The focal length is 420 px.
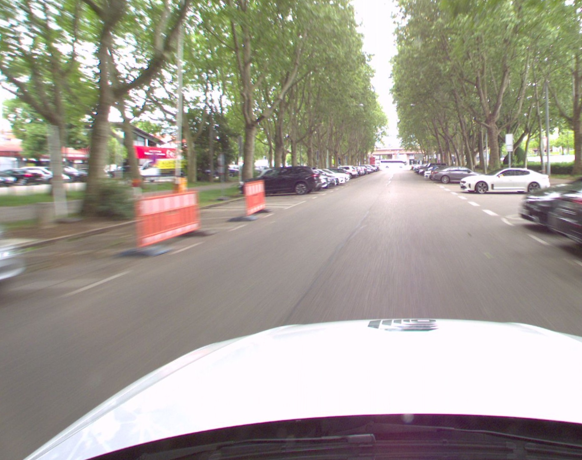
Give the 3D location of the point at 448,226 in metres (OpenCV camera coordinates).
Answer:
(3.80, -0.01, 9.60)

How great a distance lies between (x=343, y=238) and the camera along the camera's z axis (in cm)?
883

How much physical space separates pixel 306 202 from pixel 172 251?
10.4 metres

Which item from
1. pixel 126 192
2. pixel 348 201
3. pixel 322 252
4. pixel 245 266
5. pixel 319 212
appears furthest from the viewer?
pixel 348 201

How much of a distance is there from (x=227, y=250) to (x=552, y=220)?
6125mm

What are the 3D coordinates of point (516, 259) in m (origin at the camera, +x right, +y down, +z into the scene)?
(3.54, 0.52, 6.08)

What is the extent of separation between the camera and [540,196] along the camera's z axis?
27.2 feet

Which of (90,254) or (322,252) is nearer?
(322,252)

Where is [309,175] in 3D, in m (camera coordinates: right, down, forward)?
(1.16, -3.04, 24.20)

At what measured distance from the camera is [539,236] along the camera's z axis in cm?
773

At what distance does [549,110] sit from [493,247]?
40301mm

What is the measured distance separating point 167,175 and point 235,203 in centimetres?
2501

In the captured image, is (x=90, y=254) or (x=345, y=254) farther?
(x=90, y=254)

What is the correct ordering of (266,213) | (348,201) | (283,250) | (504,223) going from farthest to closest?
1. (348,201)
2. (266,213)
3. (504,223)
4. (283,250)

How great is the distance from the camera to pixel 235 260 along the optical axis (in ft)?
25.2

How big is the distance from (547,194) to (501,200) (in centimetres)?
834

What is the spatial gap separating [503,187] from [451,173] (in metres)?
11.4

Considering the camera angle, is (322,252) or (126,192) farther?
(126,192)

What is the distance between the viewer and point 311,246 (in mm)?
8339

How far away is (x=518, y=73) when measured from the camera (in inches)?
1752

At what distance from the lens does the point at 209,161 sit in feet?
136

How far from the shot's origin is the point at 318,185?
948 inches

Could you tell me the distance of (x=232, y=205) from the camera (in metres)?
20.1
